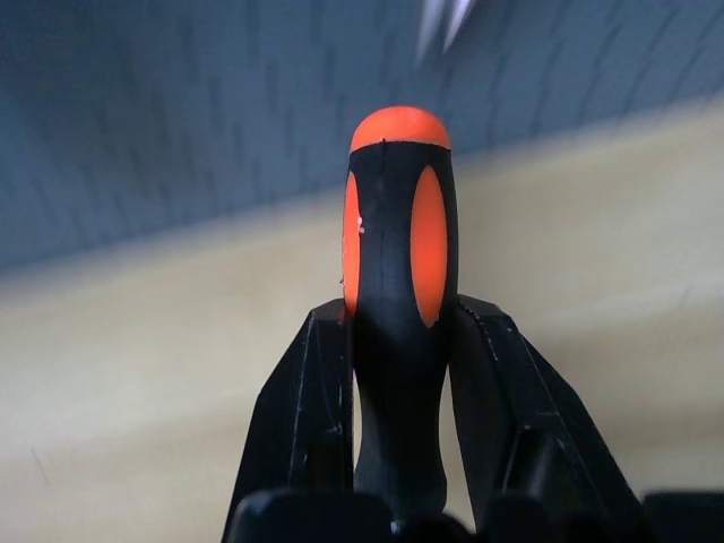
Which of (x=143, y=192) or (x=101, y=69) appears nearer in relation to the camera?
(x=101, y=69)

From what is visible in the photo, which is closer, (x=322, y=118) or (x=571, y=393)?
(x=571, y=393)

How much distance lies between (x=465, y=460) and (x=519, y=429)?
0.023m

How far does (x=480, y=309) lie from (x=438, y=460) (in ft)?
0.117

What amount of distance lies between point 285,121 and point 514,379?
0.595ft

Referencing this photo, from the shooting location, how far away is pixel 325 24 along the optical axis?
0.175 meters

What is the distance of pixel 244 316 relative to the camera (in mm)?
233

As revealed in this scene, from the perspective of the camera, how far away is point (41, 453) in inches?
8.67

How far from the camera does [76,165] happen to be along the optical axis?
0.727ft

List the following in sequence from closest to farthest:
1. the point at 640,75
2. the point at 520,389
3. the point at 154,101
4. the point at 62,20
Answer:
the point at 520,389
the point at 62,20
the point at 154,101
the point at 640,75

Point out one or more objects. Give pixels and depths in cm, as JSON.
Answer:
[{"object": "screwdriver", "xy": [398, 304], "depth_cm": 8.8}]

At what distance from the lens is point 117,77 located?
182 millimetres

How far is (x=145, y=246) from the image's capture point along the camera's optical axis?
26.6cm

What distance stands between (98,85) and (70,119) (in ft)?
0.084

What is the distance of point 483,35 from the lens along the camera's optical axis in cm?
18.8

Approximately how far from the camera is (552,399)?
0.068 metres

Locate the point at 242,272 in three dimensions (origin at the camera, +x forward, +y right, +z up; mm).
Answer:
(246, -65, 2)

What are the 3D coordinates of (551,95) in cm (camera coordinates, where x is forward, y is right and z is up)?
(22.4, 9.6, 9.1)
